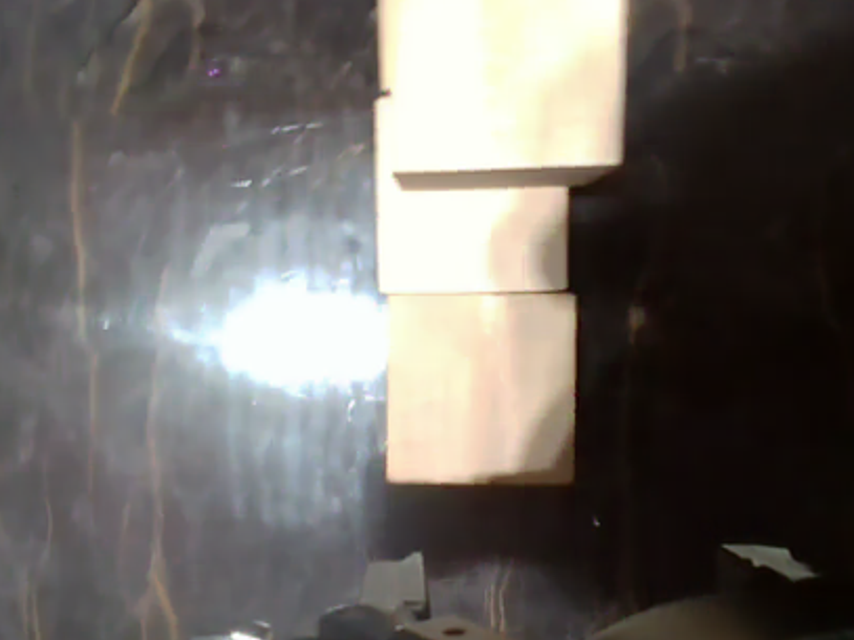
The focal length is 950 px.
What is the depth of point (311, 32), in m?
0.299
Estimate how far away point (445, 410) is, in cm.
24.9
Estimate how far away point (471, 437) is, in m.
0.249
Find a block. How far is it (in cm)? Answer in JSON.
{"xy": [481, 376], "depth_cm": 24.9}
